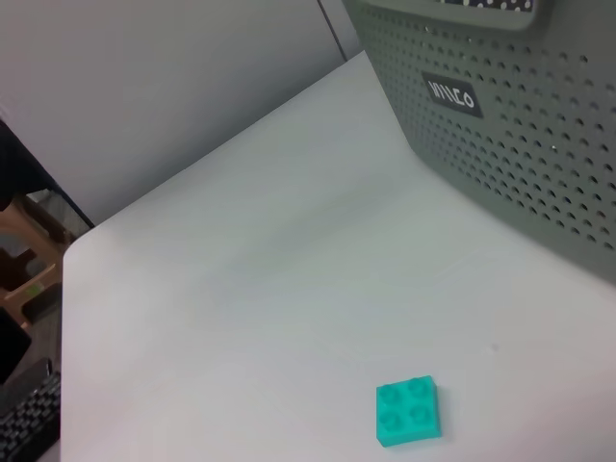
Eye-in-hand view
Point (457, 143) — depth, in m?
0.364

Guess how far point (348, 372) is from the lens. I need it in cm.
35.2

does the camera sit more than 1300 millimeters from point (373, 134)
no

